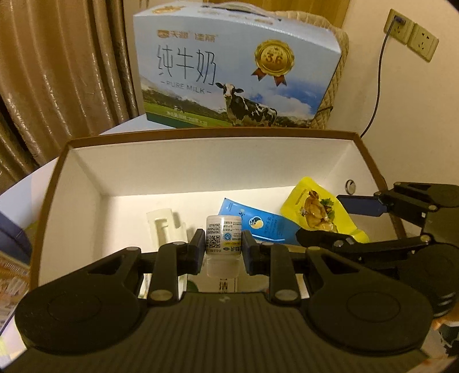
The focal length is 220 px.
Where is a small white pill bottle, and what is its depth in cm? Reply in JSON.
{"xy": [223, 228], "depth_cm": 14.7}
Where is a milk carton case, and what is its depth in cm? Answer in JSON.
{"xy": [214, 65], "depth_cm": 24.3}
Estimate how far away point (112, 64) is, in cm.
82.6
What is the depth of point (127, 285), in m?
0.067
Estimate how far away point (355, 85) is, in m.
0.567
